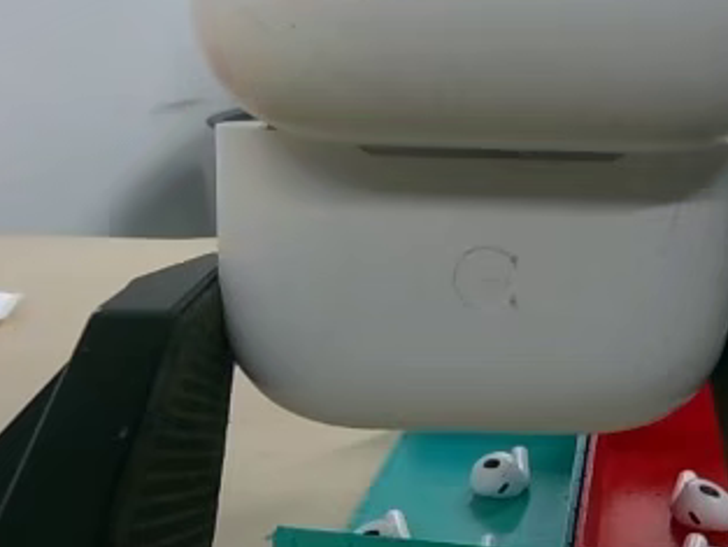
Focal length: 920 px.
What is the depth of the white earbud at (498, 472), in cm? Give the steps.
Physical size ~ 2.0 cm
Endpoints: (470, 472), (529, 472)
Size in the image = 529 - 470 = 59 px
Depth = focal length * physical size / size in the image = 920 * 2.0 / 59 = 31.2 cm
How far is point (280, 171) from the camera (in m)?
0.085
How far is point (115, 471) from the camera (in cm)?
6.4
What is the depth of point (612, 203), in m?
0.083
